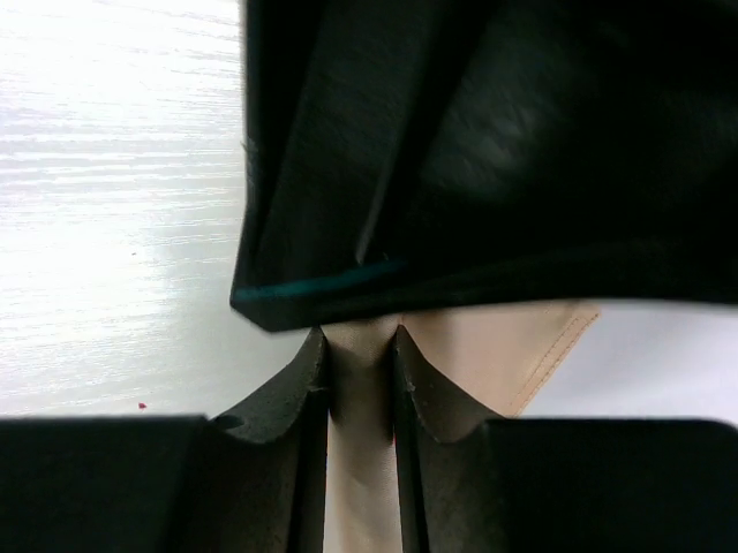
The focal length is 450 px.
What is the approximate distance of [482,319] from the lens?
0.17 m

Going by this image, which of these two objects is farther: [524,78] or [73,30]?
[73,30]

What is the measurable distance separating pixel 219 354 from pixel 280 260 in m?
0.07

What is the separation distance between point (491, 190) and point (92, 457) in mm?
54

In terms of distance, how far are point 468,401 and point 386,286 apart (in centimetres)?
3.2

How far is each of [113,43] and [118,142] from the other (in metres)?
0.03

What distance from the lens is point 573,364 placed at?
0.19 meters

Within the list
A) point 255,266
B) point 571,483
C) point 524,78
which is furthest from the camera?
point 255,266

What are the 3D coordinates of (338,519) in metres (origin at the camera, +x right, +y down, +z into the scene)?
(-0.010, 0.087, 0.161)

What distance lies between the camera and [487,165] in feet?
0.20

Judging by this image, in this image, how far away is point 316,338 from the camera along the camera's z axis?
0.449 feet

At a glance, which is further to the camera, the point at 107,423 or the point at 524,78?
the point at 524,78

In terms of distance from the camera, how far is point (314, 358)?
0.12 m

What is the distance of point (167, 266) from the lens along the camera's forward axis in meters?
0.13

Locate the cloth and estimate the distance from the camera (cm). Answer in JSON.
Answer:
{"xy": [507, 346], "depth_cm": 17.5}

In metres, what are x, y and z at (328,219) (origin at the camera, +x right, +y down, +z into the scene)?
(-0.007, -0.010, 0.076)

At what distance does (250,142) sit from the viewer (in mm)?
74

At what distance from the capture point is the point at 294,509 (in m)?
0.07
